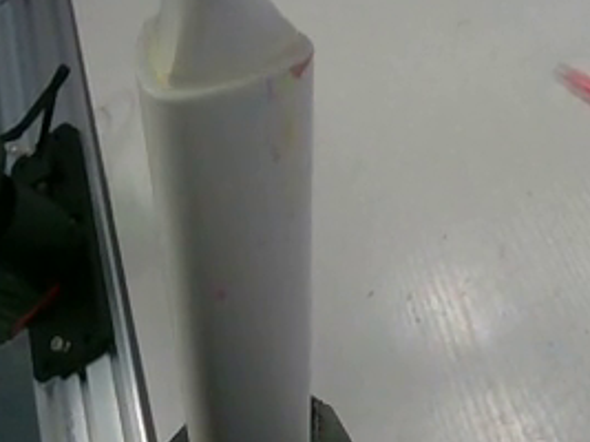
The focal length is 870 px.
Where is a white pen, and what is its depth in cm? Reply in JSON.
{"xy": [230, 230], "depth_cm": 7.1}
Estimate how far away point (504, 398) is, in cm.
41.3
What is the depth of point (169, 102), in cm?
6.4
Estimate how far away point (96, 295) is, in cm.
59.0
